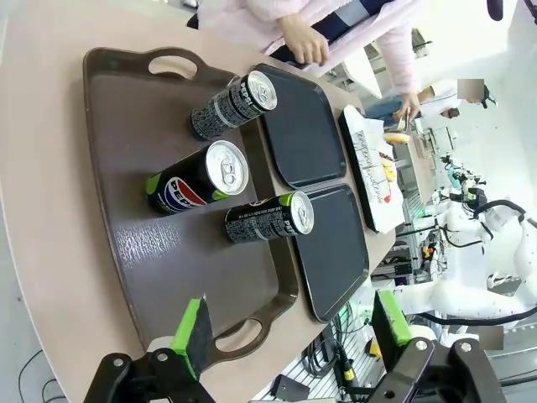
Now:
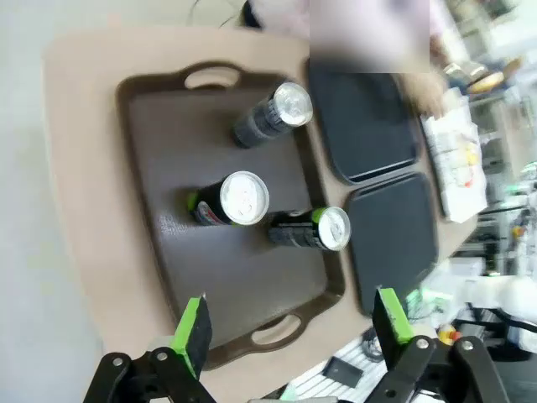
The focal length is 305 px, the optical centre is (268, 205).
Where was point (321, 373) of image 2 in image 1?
[269, 392]
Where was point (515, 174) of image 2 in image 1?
[422, 198]
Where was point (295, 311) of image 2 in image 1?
[254, 315]
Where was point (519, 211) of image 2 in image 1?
[428, 232]
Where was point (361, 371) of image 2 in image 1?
[307, 387]
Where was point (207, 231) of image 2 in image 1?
[168, 222]
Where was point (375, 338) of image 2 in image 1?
[315, 352]
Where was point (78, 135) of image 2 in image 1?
[35, 99]
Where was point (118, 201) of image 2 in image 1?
[72, 178]
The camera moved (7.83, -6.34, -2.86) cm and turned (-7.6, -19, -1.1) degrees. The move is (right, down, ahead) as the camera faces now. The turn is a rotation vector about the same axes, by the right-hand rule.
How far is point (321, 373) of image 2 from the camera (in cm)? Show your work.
Same point in image 1: (269, 392)
Lens distortion: too large to triangulate
Estimated depth: about 66.7 cm
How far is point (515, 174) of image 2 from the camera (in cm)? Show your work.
Same point in image 1: (422, 198)
Lens distortion: too large to triangulate
Estimated depth: about 191.5 cm
